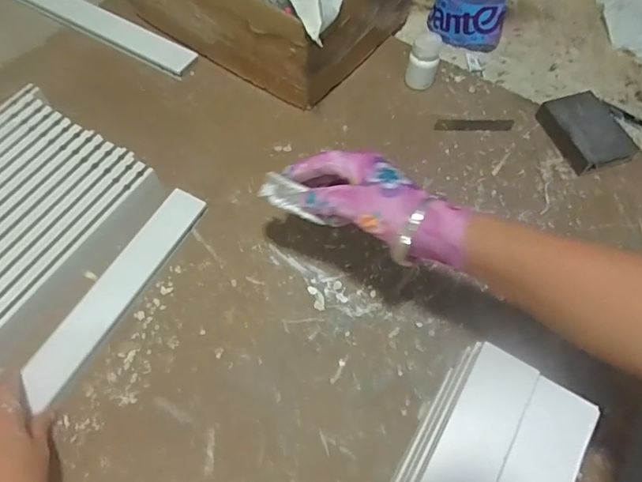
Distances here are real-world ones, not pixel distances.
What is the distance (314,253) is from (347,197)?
0.139 meters

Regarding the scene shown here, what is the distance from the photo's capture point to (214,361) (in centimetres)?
44.0

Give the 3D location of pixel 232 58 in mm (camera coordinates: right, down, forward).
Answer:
(-114, -236, 604)

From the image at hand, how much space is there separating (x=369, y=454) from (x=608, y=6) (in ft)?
2.443

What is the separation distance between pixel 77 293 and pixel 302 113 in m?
0.331

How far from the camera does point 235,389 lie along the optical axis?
42.6cm

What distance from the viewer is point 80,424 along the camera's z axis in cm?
41.3

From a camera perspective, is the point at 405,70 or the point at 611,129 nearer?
the point at 611,129

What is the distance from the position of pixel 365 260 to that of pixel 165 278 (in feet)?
0.678

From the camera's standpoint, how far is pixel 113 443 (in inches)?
16.03

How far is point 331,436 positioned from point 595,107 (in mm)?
511

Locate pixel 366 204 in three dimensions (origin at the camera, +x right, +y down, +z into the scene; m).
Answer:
(0.035, -0.028, 0.362)

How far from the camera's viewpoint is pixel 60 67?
612 mm

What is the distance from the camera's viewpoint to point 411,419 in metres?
0.418

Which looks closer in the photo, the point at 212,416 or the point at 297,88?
the point at 212,416

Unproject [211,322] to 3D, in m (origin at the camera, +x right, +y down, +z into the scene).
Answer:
(-0.107, 0.080, 0.459)

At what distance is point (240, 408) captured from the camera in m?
0.418

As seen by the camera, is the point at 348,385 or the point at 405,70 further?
the point at 405,70

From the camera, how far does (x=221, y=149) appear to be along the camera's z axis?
56.6cm

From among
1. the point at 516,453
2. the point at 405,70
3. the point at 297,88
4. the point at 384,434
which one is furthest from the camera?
the point at 405,70

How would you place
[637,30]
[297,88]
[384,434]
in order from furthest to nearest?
[637,30], [297,88], [384,434]

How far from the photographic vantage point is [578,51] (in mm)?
693

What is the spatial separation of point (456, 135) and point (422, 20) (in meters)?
0.247
